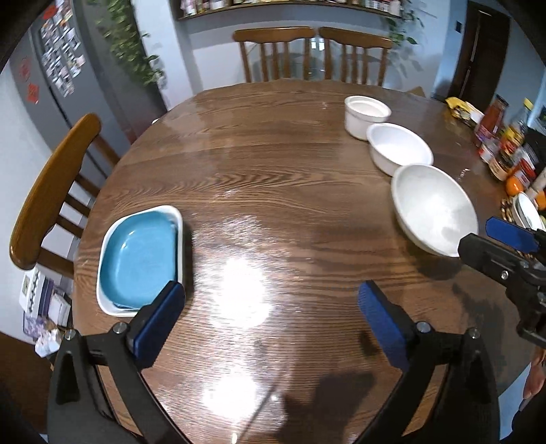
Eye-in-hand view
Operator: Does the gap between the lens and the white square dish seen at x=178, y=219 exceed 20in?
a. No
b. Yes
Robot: a
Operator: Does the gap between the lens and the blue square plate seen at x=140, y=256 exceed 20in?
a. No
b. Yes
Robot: a
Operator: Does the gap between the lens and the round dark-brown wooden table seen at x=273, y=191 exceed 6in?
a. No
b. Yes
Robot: b
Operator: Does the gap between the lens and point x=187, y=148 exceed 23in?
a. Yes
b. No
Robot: b
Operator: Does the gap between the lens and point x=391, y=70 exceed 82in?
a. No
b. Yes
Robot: a
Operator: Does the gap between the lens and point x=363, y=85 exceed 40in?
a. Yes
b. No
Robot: b
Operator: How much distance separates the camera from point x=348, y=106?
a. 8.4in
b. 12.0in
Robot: b
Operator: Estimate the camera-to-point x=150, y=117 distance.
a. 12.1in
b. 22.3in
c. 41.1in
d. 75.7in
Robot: c
